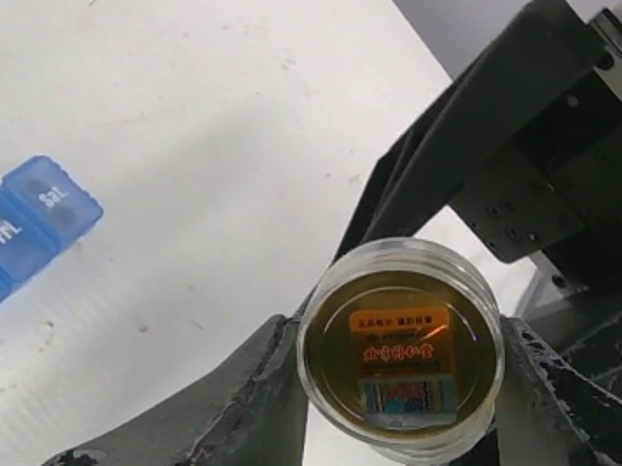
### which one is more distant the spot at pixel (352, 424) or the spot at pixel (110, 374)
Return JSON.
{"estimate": "spot at pixel (110, 374)"}

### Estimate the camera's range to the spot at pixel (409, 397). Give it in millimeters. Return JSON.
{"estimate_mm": 126}

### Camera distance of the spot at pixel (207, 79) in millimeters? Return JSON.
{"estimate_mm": 441}

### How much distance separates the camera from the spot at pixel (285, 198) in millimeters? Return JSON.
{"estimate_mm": 440}

